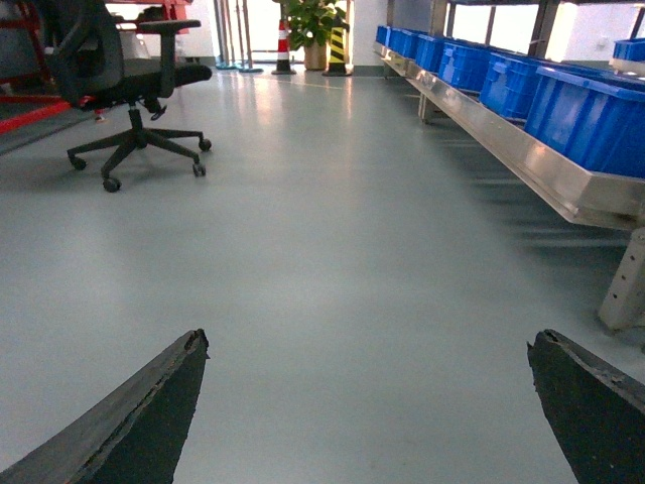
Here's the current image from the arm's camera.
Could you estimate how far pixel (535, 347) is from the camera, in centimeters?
9.8 cm
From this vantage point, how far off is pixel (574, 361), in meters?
0.082 m
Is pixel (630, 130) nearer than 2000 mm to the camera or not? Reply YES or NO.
YES
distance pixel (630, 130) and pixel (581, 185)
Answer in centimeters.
13.5 cm
